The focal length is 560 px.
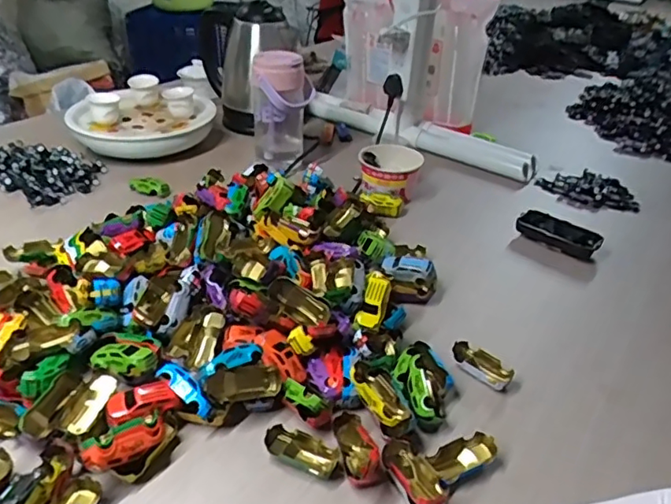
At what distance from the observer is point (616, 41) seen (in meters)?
1.026

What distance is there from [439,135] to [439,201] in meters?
0.159

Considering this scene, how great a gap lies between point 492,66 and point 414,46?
1.137 feet

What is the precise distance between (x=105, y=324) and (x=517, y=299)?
487 mm

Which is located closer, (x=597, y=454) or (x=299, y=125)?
(x=597, y=454)

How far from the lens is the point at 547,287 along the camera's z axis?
716 mm

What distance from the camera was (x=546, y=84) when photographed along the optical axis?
3.520ft

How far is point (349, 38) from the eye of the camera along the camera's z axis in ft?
3.603

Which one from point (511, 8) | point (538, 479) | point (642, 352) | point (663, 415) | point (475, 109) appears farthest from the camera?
point (511, 8)

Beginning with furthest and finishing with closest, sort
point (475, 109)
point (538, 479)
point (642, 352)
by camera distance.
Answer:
point (475, 109) → point (642, 352) → point (538, 479)

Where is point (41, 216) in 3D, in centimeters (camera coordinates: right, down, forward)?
(-41.8, -5.1, 79.9)

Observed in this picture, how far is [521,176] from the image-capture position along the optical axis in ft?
2.800

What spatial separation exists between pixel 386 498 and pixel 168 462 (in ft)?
0.604

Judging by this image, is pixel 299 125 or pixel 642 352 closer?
pixel 642 352

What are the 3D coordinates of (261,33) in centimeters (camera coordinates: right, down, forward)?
(-13.1, -38.4, 98.7)

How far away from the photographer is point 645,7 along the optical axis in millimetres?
1035

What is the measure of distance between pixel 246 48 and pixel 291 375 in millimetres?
704

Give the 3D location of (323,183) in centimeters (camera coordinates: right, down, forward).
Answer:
(-1.8, -9.8, 81.0)

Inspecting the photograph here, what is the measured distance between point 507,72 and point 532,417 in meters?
0.827

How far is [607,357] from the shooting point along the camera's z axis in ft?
2.104

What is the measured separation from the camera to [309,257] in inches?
25.00

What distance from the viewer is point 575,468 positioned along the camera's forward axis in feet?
1.585

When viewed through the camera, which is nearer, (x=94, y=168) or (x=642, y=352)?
(x=642, y=352)
